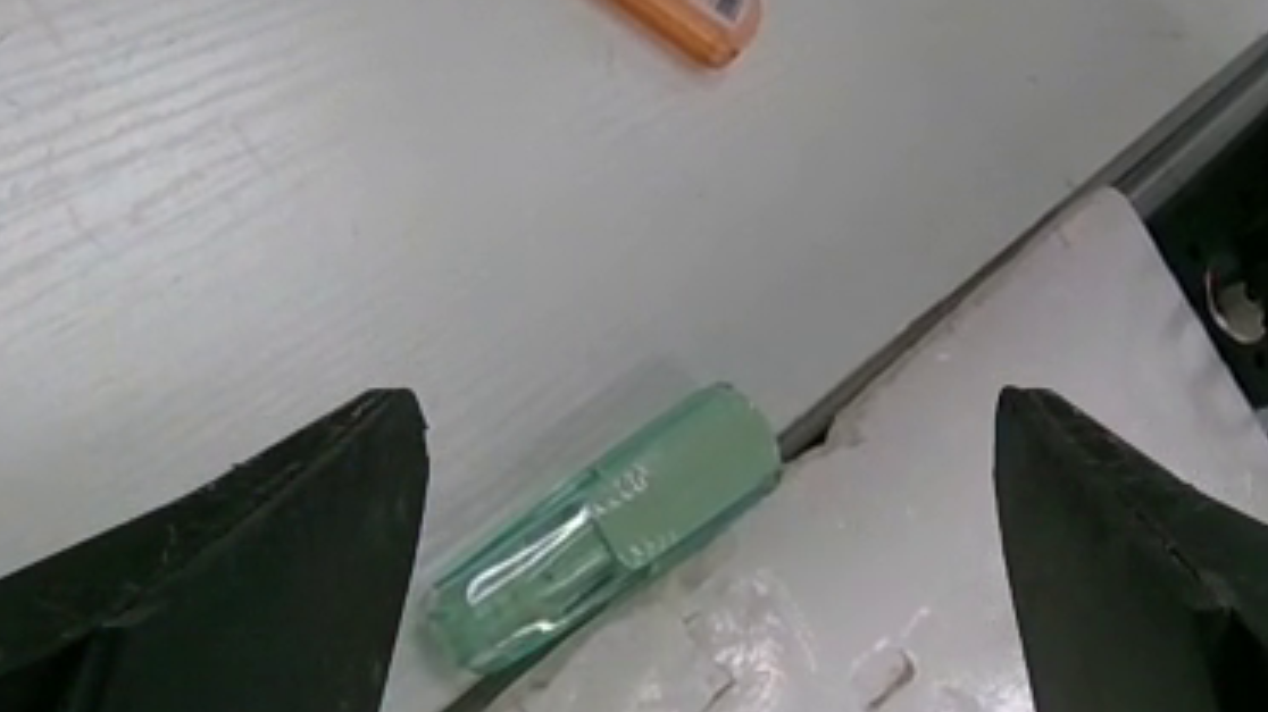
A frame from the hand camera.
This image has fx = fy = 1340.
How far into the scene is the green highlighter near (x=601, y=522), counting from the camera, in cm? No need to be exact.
26 cm
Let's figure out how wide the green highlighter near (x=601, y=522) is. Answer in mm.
25 mm
